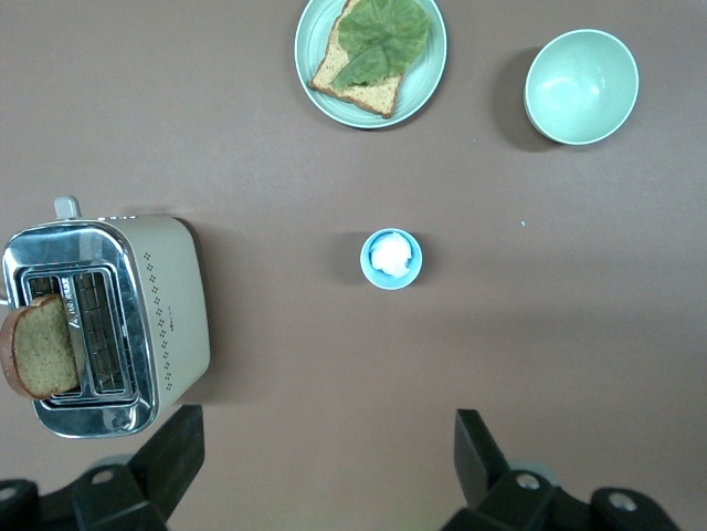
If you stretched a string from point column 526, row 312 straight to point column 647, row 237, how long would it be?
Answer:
7.7 in.
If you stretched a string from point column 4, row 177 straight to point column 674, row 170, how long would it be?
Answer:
37.7 in.
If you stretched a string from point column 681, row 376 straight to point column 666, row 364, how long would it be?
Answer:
1.1 in.
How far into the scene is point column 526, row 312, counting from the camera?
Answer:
24.3 in.
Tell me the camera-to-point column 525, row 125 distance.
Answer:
22.8 in.
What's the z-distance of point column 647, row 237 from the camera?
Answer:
23.3 in.
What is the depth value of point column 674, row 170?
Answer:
22.7 in.
